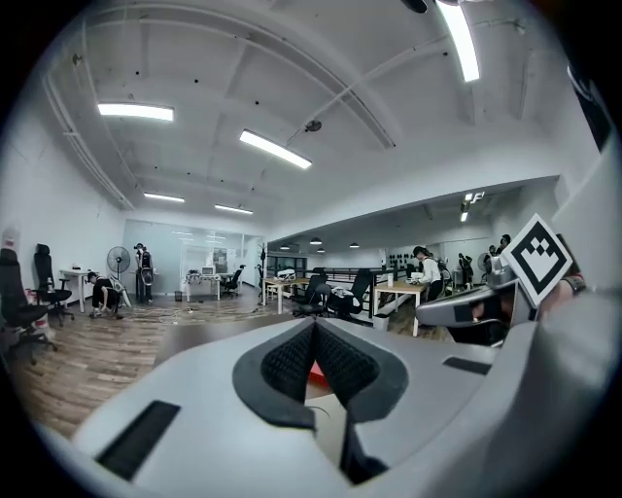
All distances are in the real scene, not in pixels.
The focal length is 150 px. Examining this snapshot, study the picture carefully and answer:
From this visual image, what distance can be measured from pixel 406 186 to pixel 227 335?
9.550ft

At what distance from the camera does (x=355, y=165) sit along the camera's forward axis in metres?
2.87

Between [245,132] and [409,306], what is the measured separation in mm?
4814

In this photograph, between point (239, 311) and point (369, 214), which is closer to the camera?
point (369, 214)

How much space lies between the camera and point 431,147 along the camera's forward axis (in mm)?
1720

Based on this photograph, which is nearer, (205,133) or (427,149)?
(427,149)

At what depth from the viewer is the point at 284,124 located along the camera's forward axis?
7.058 feet

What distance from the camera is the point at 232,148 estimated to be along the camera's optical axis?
262.4 centimetres

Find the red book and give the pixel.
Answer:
[313, 371]

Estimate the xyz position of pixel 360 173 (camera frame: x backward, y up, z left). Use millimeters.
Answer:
(-2780, 1564, -1022)

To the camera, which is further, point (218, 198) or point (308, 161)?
point (218, 198)

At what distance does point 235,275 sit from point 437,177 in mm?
5503

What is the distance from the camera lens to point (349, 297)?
7.512 ft

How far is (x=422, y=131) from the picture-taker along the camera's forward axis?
1.78 m

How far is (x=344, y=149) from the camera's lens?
269.8 centimetres

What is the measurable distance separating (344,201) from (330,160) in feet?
3.47

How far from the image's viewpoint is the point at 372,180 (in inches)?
101.05

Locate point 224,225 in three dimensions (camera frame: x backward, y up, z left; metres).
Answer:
(-4.732, 0.827, 3.049)
